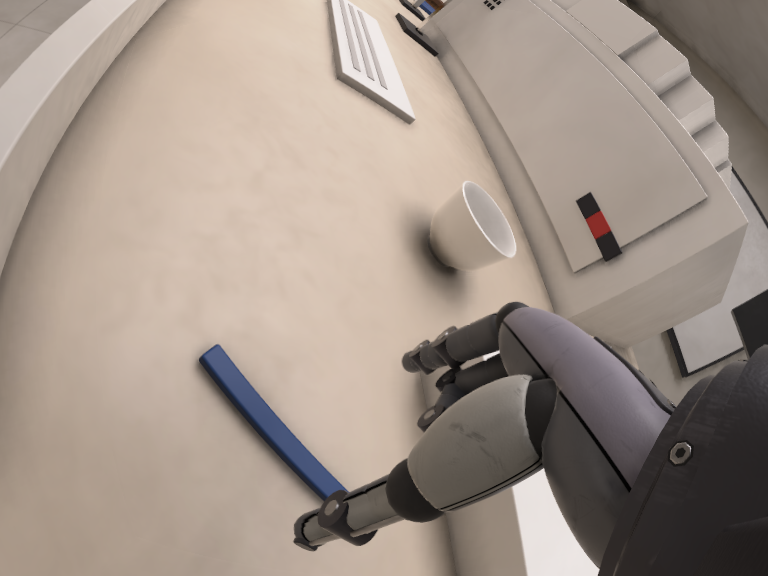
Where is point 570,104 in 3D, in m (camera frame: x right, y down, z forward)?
(0.443, -0.436, 0.720)

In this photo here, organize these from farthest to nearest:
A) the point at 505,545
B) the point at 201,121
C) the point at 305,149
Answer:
1. the point at 305,149
2. the point at 201,121
3. the point at 505,545

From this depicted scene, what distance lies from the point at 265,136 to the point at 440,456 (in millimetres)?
335

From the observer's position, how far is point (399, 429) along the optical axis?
0.282 metres

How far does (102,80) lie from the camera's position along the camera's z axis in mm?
210

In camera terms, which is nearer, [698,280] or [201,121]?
[201,121]

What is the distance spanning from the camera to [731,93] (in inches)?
88.86

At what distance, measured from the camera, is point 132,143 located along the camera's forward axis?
8.52 inches

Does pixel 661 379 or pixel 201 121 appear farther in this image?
pixel 661 379

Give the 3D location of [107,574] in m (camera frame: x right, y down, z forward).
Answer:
(-0.135, 0.140, 0.103)

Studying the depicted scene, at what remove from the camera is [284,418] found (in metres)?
0.220

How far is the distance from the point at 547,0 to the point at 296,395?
1.247 metres

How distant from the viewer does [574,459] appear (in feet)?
0.182

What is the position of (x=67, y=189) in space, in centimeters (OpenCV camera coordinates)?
(-20.4, -6.4, 16.9)

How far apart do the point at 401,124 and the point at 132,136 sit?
443 mm

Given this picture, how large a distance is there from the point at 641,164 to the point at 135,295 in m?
0.813

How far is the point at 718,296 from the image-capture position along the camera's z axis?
849 millimetres

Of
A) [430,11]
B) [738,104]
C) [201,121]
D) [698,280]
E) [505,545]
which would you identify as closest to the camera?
[505,545]

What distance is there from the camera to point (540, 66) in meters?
0.797

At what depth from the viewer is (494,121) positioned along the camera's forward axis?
2.943 feet

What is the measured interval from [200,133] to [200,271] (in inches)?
5.29

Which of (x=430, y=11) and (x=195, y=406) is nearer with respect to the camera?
(x=195, y=406)

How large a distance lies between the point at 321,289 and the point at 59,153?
23.0 cm
